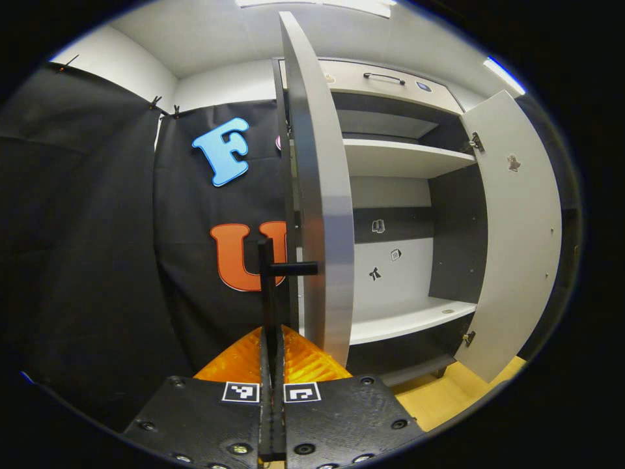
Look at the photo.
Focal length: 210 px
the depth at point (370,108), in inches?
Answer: 15 in from the camera.
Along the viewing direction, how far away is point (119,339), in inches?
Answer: Somewhere near 16 in.
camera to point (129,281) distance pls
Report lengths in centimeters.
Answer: 52 cm from the camera.
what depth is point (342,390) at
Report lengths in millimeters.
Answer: About 57 mm from the camera.
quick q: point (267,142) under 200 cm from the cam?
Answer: Yes
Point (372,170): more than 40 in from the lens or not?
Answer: No
